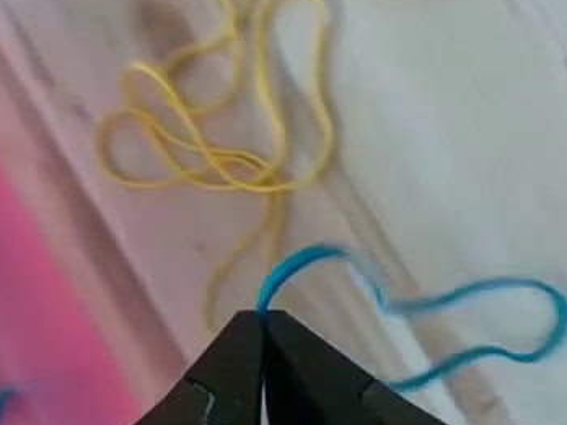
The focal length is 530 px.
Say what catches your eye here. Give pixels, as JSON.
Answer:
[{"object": "thin blue rubber band", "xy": [465, 321]}]

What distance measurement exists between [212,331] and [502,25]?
0.537 ft

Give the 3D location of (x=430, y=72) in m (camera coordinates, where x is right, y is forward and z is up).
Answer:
(0.055, 0.210, 0.053)

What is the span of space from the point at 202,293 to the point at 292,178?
0.062 m

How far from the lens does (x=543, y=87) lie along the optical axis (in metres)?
0.207

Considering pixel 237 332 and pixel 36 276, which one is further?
pixel 36 276

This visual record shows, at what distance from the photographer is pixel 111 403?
0.230 m

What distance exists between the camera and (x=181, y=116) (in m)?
0.220

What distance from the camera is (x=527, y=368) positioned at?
0.213 metres

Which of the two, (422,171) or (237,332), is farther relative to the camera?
(422,171)

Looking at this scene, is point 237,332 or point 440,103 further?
point 440,103

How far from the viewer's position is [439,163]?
0.212 meters

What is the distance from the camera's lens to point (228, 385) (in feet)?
0.231

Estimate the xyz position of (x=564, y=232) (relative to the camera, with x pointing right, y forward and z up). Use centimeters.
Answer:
(10.4, 20.9, -0.8)

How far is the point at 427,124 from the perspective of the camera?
0.694ft

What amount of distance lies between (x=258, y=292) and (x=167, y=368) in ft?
0.179

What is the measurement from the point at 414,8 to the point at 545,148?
2.80 inches

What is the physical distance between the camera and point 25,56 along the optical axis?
0.740 ft
